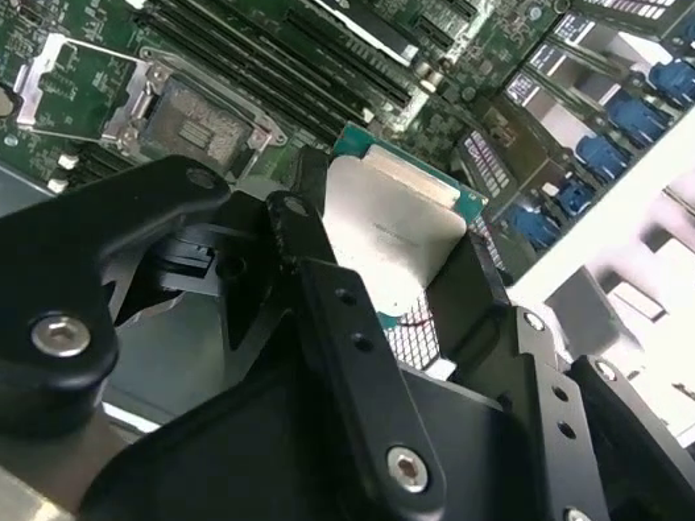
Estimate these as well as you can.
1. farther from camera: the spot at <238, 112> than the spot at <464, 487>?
Yep.
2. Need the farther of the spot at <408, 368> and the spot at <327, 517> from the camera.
spot at <408, 368>
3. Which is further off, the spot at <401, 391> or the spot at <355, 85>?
spot at <355, 85>
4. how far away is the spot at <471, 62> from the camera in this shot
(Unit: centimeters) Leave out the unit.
31.6
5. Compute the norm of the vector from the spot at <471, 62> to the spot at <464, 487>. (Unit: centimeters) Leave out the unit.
29.4
